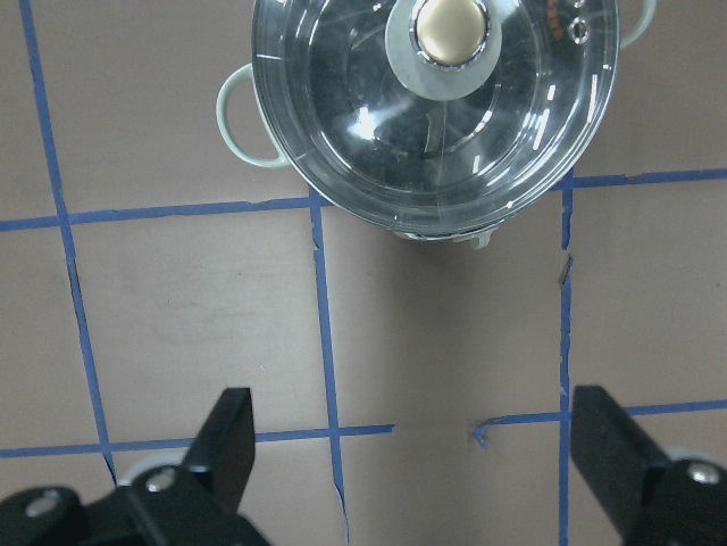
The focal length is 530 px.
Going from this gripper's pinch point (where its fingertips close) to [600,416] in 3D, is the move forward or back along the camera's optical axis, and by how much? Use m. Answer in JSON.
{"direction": "back", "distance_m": 0.033}

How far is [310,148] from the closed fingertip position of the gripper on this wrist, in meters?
0.256

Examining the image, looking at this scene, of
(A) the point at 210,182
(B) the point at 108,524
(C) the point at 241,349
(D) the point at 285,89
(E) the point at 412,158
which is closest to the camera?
(B) the point at 108,524

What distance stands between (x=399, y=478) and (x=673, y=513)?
1.646 ft

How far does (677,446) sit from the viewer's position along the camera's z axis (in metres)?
0.550

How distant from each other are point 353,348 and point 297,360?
2.28 inches

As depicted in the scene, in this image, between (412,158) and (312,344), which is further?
(312,344)

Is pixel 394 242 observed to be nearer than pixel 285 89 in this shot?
No

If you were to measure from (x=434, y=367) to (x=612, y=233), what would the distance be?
8.48 inches

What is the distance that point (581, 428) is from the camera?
5.47 inches

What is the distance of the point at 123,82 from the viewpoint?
47.7cm

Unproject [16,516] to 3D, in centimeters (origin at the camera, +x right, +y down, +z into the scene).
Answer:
(-6.0, 4.1, 8.8)

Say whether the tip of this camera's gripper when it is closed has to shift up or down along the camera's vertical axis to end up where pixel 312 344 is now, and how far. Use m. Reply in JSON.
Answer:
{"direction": "down", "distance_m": 0.034}

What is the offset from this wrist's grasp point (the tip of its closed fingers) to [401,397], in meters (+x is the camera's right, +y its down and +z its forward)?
(0.018, 0.089, 0.379)

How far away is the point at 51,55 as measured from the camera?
0.471 metres

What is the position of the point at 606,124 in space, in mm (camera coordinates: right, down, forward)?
(215, -135, 489)

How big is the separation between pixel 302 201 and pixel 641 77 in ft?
1.081

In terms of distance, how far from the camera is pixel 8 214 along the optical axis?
498mm

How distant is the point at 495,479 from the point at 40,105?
571 millimetres

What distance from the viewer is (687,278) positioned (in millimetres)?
517

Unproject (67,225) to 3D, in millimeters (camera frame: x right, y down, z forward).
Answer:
(-288, -43, 501)

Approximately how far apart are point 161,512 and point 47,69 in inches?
20.15

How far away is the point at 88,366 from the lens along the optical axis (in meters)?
0.529

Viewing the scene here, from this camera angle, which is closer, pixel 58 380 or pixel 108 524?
pixel 108 524

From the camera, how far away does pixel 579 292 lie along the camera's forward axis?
0.519 meters

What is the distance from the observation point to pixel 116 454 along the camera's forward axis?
54.8 centimetres

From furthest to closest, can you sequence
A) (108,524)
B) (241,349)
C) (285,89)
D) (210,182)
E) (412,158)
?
(241,349) → (210,182) → (412,158) → (285,89) → (108,524)
